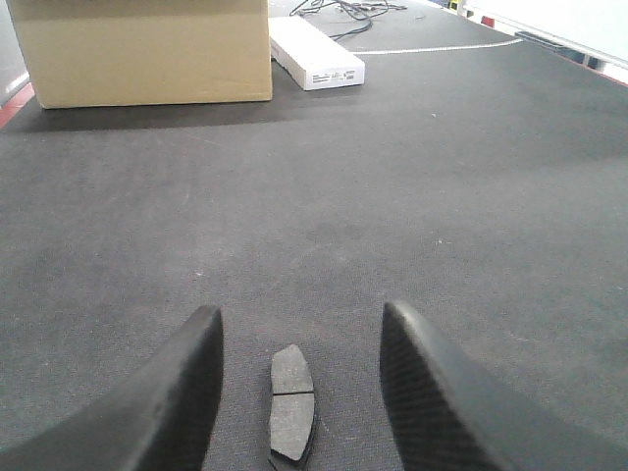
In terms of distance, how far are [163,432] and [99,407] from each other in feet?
0.042

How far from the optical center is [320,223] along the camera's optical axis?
2.002 feet

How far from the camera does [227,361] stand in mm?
421

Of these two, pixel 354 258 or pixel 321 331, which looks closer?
pixel 321 331

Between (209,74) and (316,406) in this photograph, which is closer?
(316,406)

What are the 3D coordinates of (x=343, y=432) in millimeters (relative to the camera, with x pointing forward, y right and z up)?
(365, 31, -163)

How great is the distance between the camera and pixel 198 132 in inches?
34.04

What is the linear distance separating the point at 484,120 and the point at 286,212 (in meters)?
0.479

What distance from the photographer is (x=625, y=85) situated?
1045 millimetres

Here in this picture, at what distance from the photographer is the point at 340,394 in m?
0.393

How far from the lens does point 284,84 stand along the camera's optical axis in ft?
3.615

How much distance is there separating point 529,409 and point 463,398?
10mm

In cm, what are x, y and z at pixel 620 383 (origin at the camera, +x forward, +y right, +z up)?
(39.9, 26.1, -13.9)

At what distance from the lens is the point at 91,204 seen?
657 mm

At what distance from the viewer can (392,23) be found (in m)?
1.683

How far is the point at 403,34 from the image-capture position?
1513 millimetres

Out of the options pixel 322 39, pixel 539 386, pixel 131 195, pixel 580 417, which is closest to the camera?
pixel 580 417

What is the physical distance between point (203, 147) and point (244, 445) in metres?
0.547

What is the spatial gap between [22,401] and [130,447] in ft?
1.309

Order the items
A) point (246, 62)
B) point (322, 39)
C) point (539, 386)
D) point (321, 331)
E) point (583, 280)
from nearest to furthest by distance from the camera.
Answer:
point (539, 386) < point (321, 331) < point (583, 280) < point (246, 62) < point (322, 39)

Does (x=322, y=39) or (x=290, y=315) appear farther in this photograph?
(x=322, y=39)

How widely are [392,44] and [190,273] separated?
1.112m

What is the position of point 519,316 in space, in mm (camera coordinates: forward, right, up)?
(466, 207, -98)
